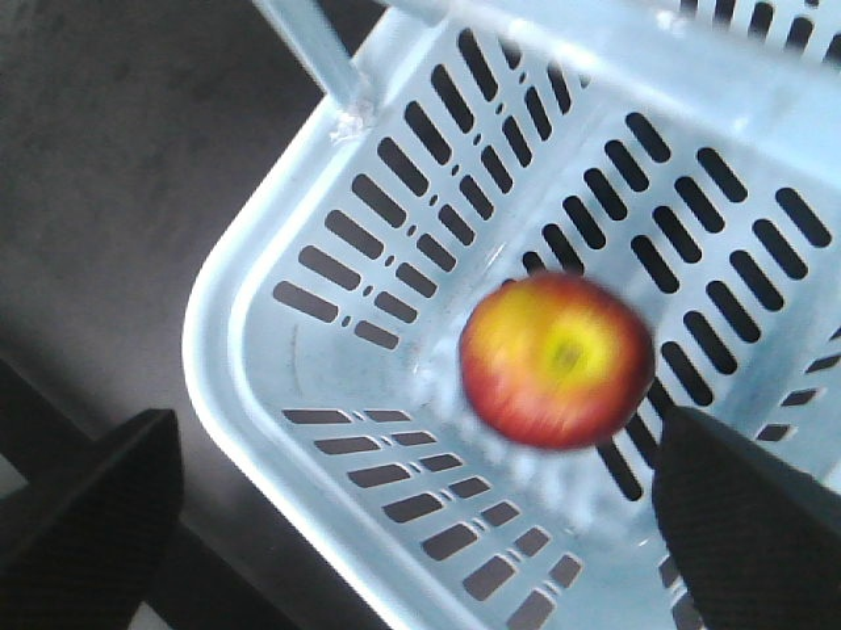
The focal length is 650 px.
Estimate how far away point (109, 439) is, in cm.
10.1
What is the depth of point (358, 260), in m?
0.261
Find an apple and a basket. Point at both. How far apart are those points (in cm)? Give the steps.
Apple: at (556, 355), depth ≈ 25.8 cm
Basket: at (670, 177), depth ≈ 32.5 cm
Difference in the image plane ≈ 10.9 cm
Depth difference = 32.5 - 25.8 = 6.7 cm
Straight-line distance = sqrt(difference in the image plane^2 + depth difference^2) = sqrt(10.9^2 + 6.7^2) = 12.8 cm
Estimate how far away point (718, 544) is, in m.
0.100
